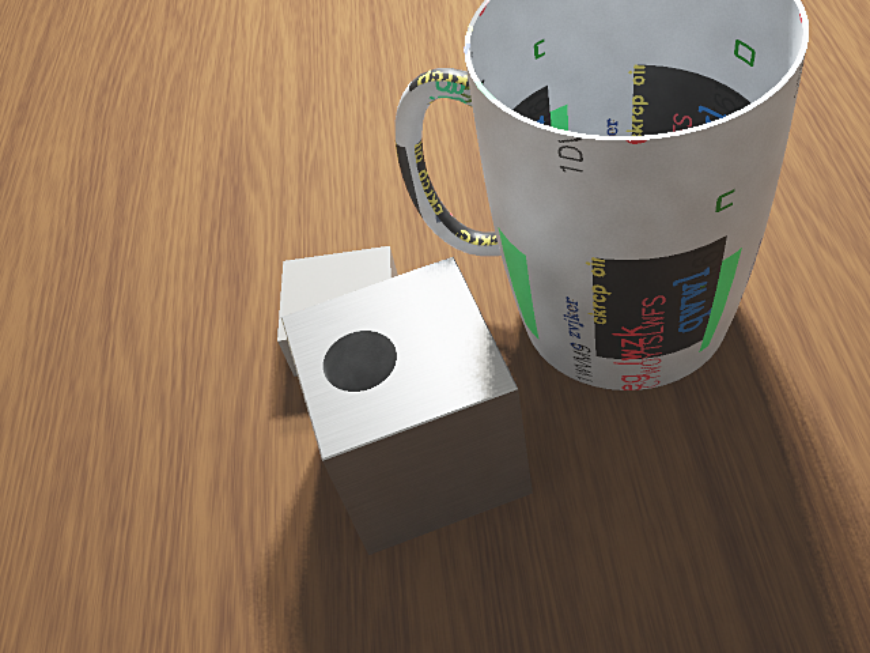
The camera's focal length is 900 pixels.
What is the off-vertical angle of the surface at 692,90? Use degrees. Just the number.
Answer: 3
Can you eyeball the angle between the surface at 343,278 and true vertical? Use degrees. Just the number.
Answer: 90
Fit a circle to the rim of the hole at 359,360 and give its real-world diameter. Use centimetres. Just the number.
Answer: 2.4
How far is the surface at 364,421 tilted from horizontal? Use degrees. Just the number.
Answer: 0
